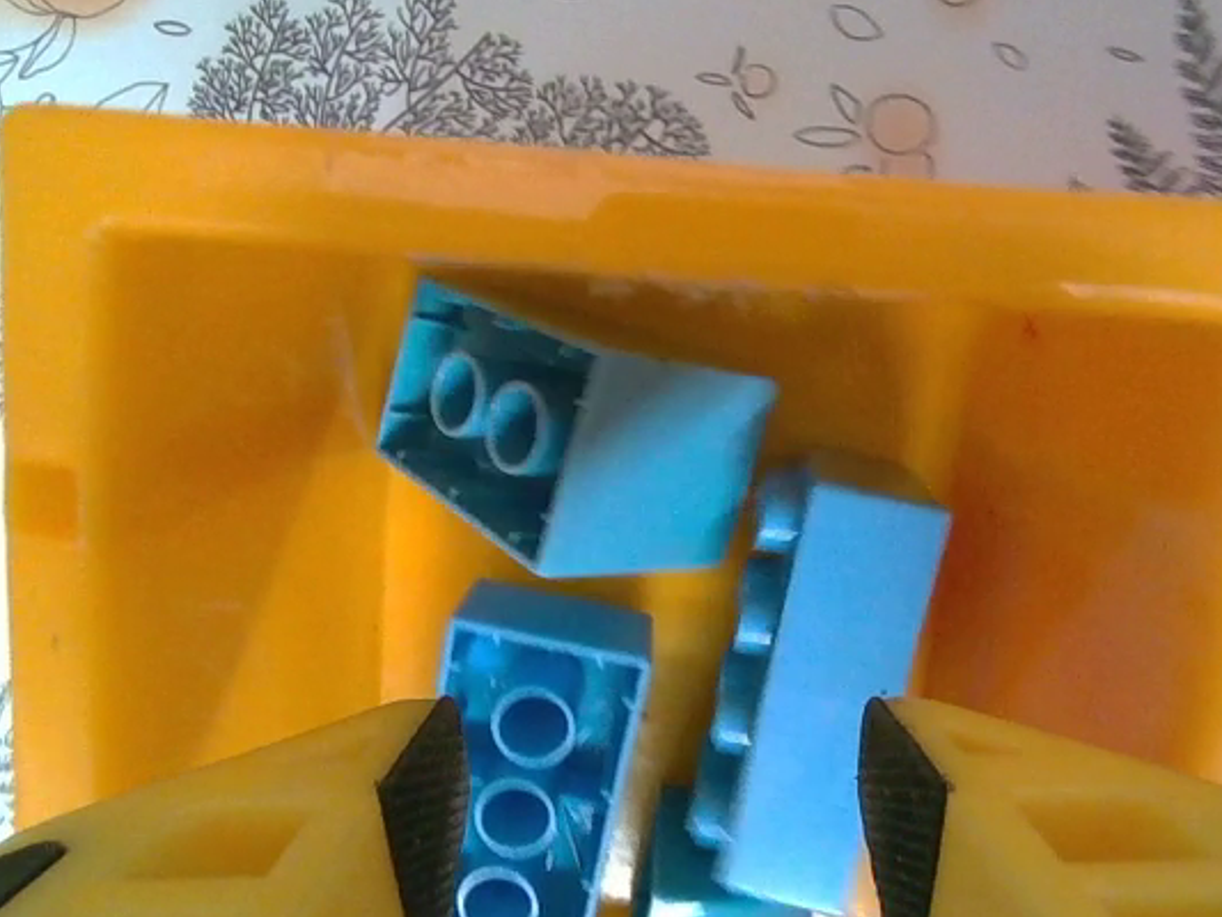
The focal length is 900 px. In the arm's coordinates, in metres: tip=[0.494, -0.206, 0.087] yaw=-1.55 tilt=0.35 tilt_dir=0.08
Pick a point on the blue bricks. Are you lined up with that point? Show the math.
Blue bricks: pixel (572, 448)
Spot straight below the gripper: (666, 573)
Offset right in the image ≈ -0.011 m
Offset up in the image ≈ 0.027 m
Image right, in the arm's axes = (cos(yaw), sin(yaw)) = (cos(-1.55), sin(-1.55)) = (0.021, -1.000)
Image up, in the arm's axes = (-sin(yaw), cos(yaw)) = (1.000, 0.021)
Move = offset right · image right + offset up · image up = -0.011 · (0.021, -1.000) + 0.027 · (1.000, 0.021) = (0.027, 0.012) m
New position = tip + move = (0.494, -0.206) + (0.027, 0.012) = (0.521, -0.194) m
Length of the move = √(0.027² + 0.012²) = 0.030 m
Lined up (within 0.02 m)? 0.030 ≥ 0.02, so no
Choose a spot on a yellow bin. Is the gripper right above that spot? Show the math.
Yellow bin: pixel (251, 184)
Spot straight below the gripper: (666, 573)
Offset right in the image ≈ -0.035 m
Offset up in the image ≈ 0.056 m
Image right, in the arm's axes = (cos(yaw), sin(yaw)) = (cos(-1.55), sin(-1.55)) = (0.021, -1.000)
Image up, in the arm's axes = (-sin(yaw), cos(yaw)) = (1.000, 0.021)
Move = offset right · image right + offset up · image up = -0.035 · (0.021, -1.000) + 0.056 · (1.000, 0.021) = (0.055, 0.036) m
New position = tip + move = (0.494, -0.206) + (0.055, 0.036) = (0.549, -0.170) m
Length of the move = √(0.055² + 0.036²) = 0.066 m
Lined up (within 0.02 m)? 0.066 ≥ 0.02, so no
